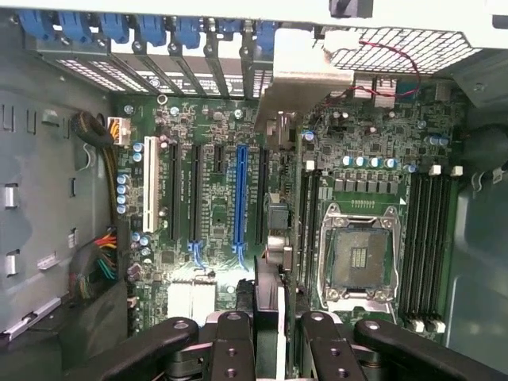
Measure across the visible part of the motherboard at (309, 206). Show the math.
Physical size ≈ 31.5 cm
Endpoints: (117, 211), (453, 203)
Size in the image = √((453 - 117)² + (211 - 203)²) = 336 px
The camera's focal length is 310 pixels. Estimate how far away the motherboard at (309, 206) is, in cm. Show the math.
Depth = focal length × physical size / size in the image = 310 × 31.5 / 336 = 29.1 cm
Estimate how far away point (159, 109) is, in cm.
28.6
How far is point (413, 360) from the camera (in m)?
0.085
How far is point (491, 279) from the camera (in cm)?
25.2
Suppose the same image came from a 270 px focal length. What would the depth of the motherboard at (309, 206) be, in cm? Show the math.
Depth = focal length × physical size / size in the image = 270 × 31.5 / 336 = 25.3 cm
